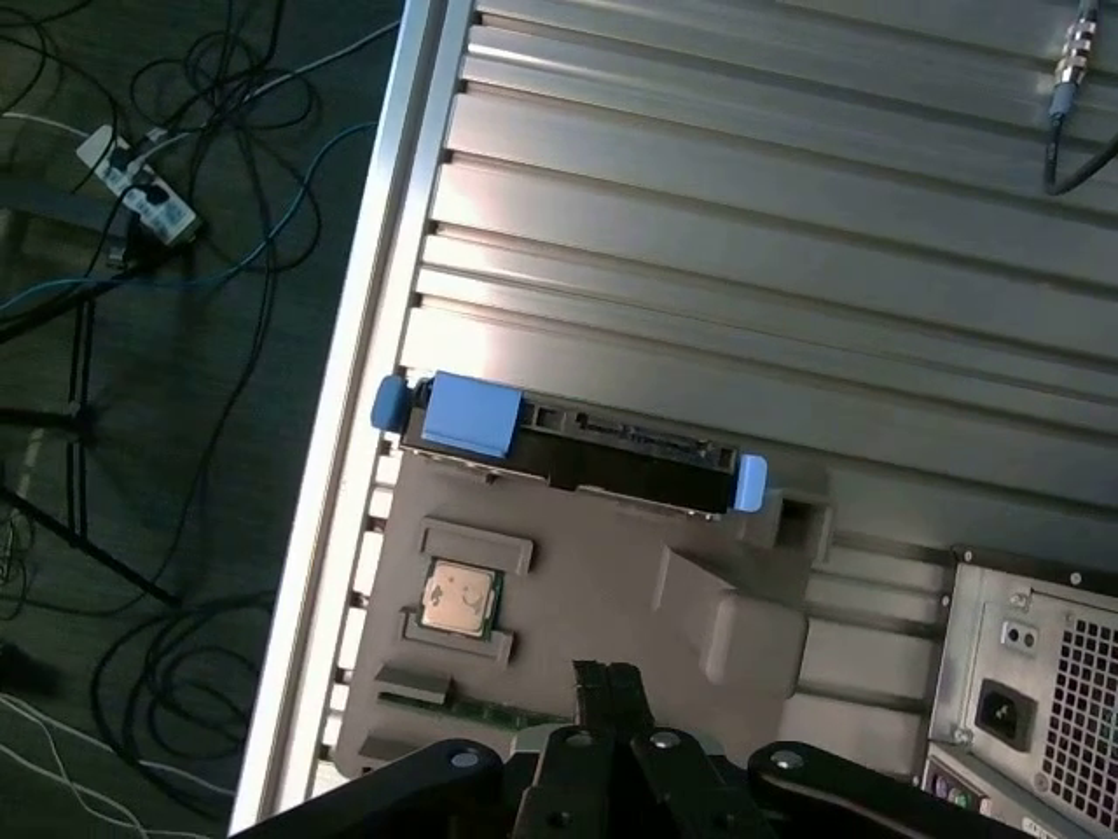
What's the z-distance of the square metal-capped processor chip from the camera (cm)? Roughly is fine. Tell me briefly.
Answer:
Close to 34 centimetres.
What width must the gripper clear to close on the square metal-capped processor chip (cm)? Roughly is fine. Tell me briefly.
Answer:
Best guess: 4 centimetres.
